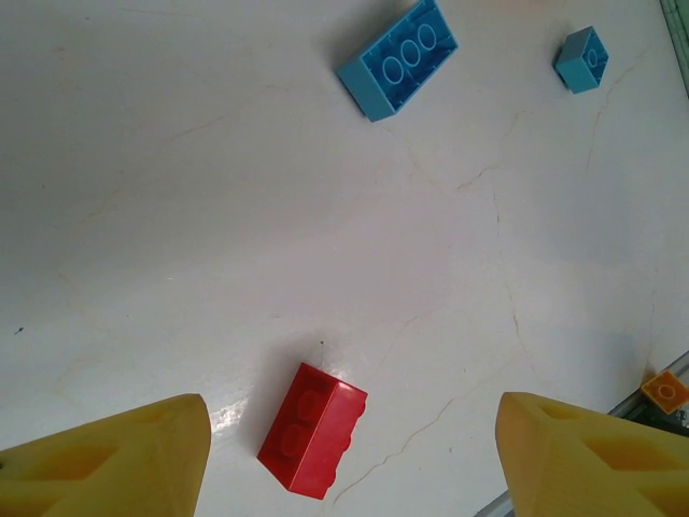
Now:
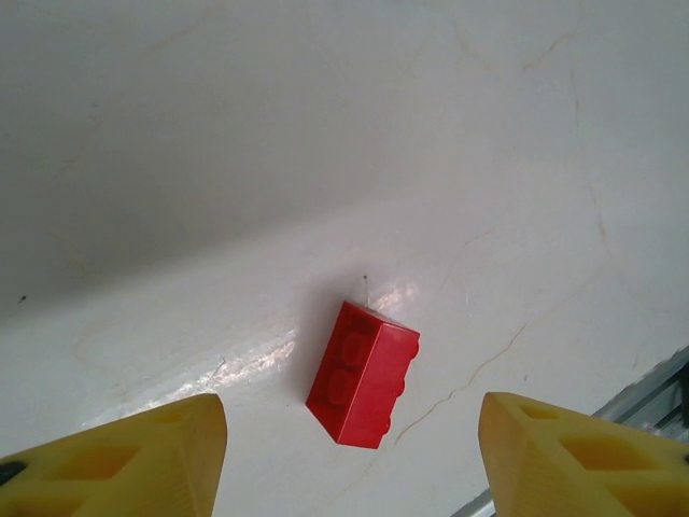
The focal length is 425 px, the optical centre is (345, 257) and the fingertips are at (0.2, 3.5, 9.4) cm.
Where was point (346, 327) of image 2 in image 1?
[302, 386]
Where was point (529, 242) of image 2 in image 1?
[458, 327]
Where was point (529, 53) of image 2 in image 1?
[463, 176]
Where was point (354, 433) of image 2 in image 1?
[304, 482]
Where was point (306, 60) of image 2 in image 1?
[292, 158]
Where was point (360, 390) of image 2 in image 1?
[313, 441]
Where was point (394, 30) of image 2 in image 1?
[363, 145]
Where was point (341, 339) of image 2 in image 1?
[297, 397]
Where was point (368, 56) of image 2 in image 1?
[341, 162]
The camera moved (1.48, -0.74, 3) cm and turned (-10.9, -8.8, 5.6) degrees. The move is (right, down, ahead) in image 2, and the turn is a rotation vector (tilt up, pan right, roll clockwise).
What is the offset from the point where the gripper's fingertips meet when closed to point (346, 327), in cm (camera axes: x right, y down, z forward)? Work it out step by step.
In image 1: (302, 386)
Lens distortion: small
Without the rotation = (302, 386) rotated by (10.9, 8.8, -5.6) degrees = (376, 302)
Parallax in x = 376 - 346 = 30 px
Pixels from centre = 376 - 345 = 31 px
Depth = (focal length · move right - pixels from centre · move ahead) / parallax = (425 · 1.48 - 31 · 3) / 30 = (629 - 93) / 30 = 536 / 30 = 17.9 cm
Right of the camera = (x - centre x) · depth / focal length = (346 - 345) · 17.9 / 425 = 0.0 cm
Down from the camera = (y - centre y) · depth / focal length = (327 - 257) · 17.9 / 425 = 2.9 cm
Offset = (right, down, depth) - fingertips = (0.0, 2.9, 17.9) - (0.2, 3.5, 9.4) = (-0.2, -0.6, 8.5) cm
Between the fingers? no
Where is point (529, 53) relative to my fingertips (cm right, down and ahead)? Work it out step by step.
In image 1: (463, 176)
Lens distortion: small, but the parallax is too slight for a reliable depth
Estimated depth ≈ 20.7 cm
Right of the camera ≈ 9.1 cm
Down from the camera ≈ -10.1 cm
Offset = (right, down, depth) - fingertips = (9.1, -10.1, 20.7) - (0.2, 3.5, 9.4) = (8.9, -13.6, 11.3) cm
Between the fingers? no
